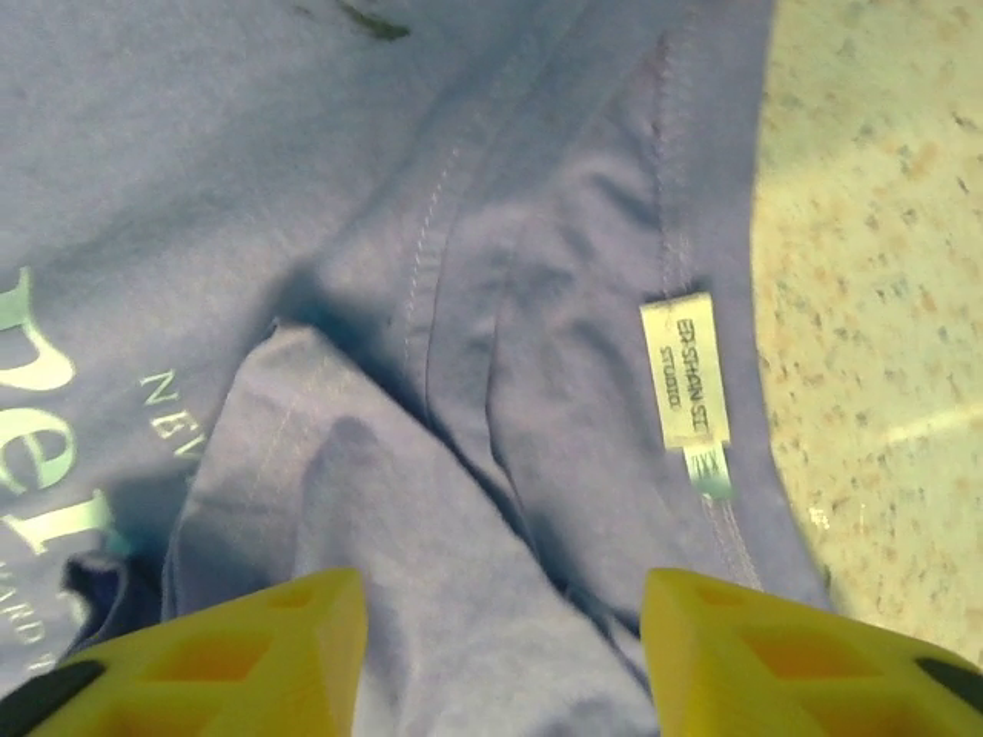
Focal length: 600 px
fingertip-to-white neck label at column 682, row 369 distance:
84 millimeters
